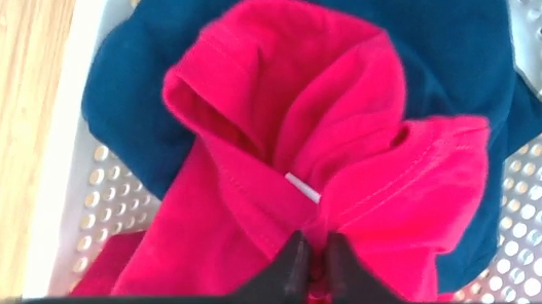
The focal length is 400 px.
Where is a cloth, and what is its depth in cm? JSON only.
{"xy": [288, 86], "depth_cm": 15.3}
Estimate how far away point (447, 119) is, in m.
0.15
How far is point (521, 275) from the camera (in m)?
0.21
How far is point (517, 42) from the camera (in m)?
0.23
